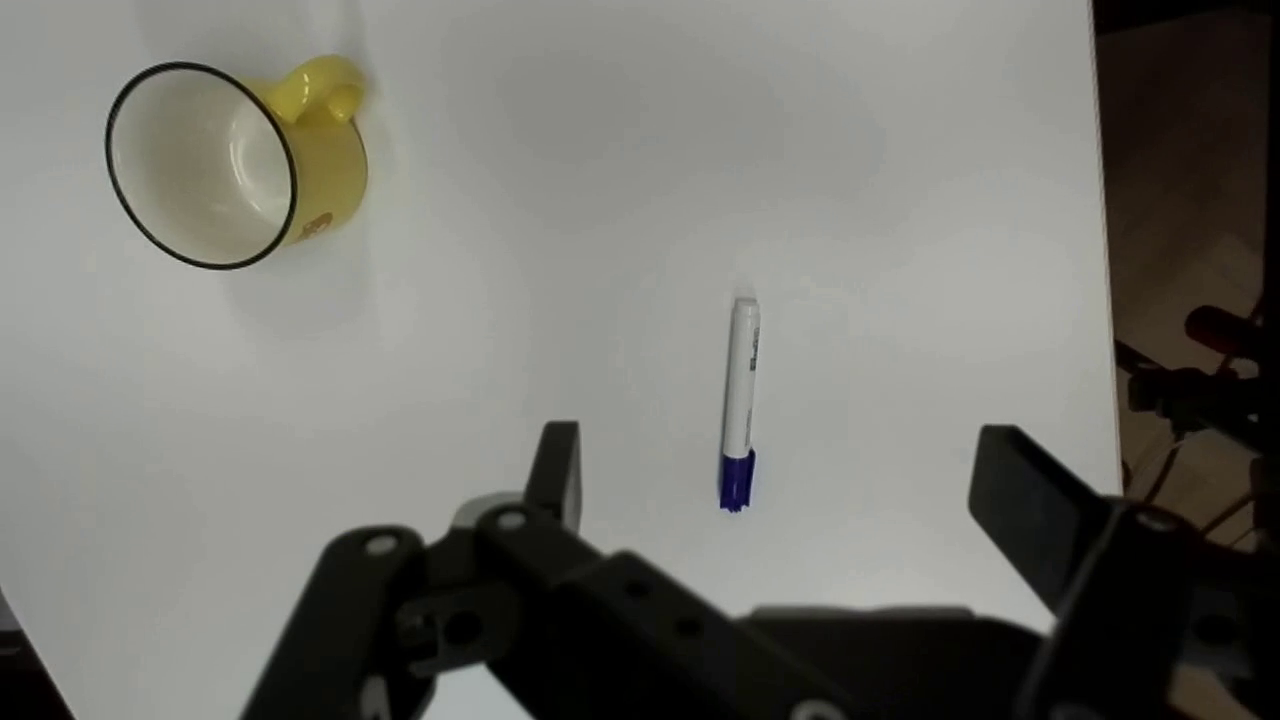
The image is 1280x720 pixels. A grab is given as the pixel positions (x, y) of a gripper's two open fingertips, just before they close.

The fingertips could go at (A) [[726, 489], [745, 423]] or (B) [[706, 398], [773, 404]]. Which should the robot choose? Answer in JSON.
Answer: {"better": "B", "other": "too_narrow"}

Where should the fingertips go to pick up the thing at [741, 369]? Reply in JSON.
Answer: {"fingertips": [[707, 405], [772, 409]]}

